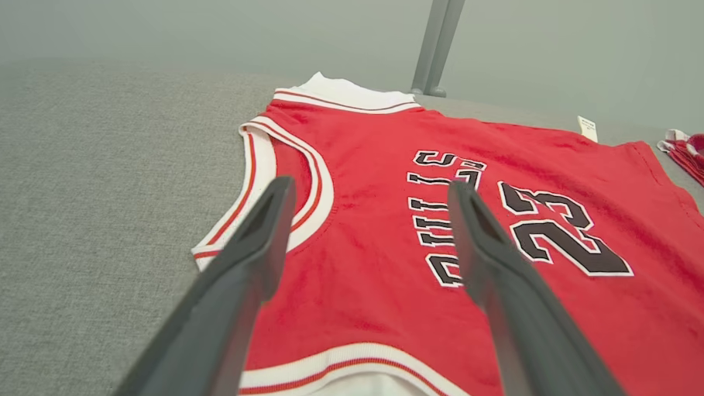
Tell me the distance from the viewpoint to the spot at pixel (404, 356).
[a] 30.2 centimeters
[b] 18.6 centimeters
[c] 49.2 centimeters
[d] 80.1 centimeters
b
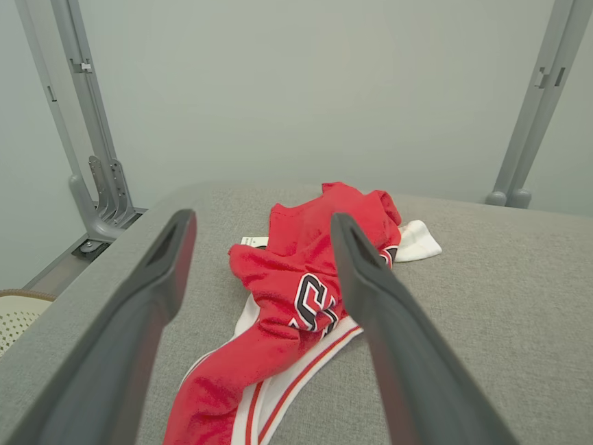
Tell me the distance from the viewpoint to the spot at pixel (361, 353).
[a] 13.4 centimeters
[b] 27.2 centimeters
b
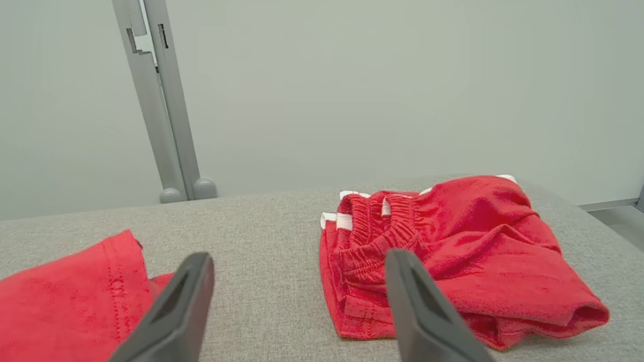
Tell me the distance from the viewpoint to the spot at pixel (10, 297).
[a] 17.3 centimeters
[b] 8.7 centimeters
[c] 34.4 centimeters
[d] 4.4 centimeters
a
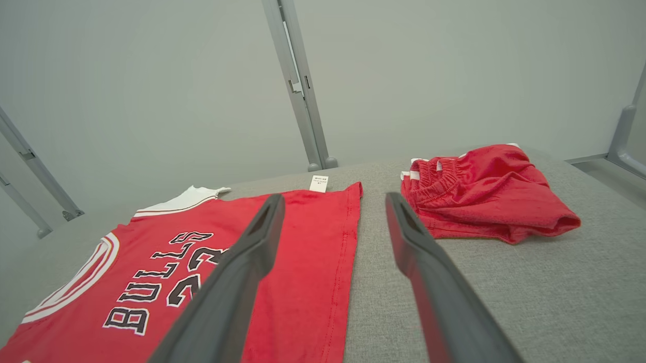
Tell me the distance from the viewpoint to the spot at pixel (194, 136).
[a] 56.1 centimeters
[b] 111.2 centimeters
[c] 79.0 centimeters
c
